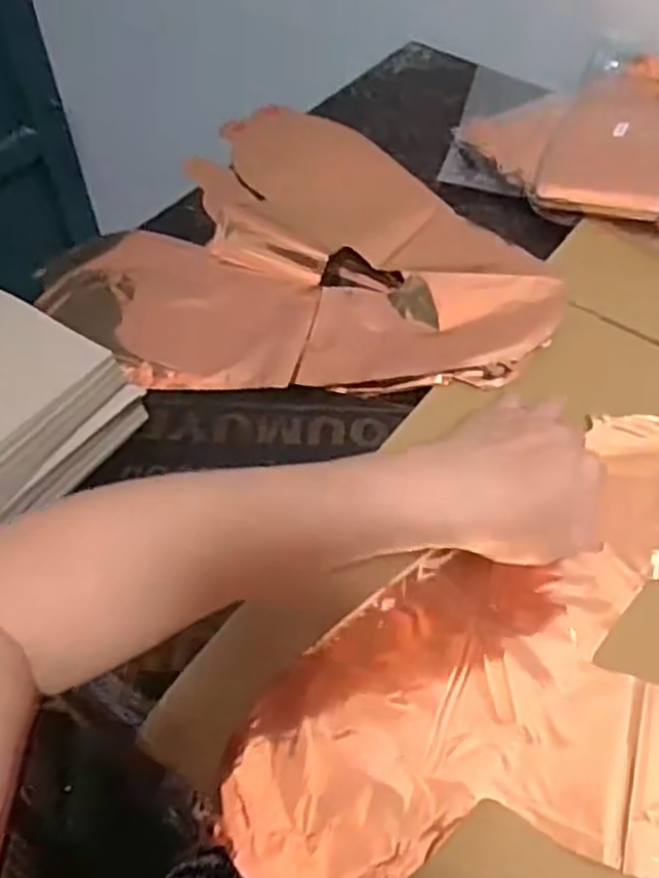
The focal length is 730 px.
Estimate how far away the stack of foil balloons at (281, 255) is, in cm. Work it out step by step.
Edge pixels: (38, 295), (564, 295)
Real size ≈ 44.5 cm
Size in the image = 564 - 38 = 526 px
Depth = focal length * real size / size in the image = 730 * 44.5 / 526 = 61.8 cm
